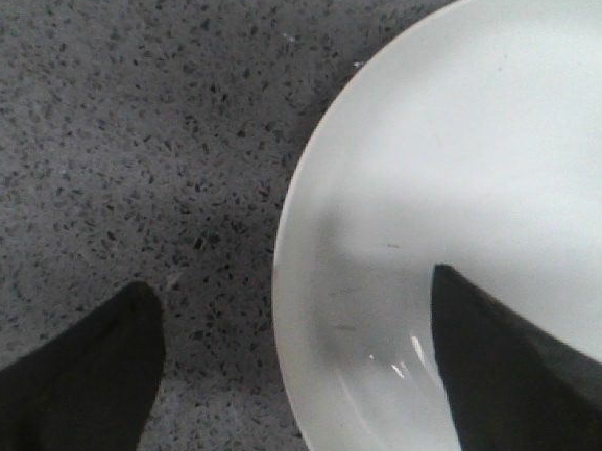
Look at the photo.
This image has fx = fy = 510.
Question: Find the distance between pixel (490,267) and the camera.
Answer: About 6.5in.

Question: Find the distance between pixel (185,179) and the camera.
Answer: About 6.4in.

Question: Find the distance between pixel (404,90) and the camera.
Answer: About 6.1in.

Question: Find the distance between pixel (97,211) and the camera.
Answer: About 6.4in.

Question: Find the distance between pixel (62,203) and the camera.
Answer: About 6.4in.

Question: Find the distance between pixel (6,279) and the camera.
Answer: About 6.4in.

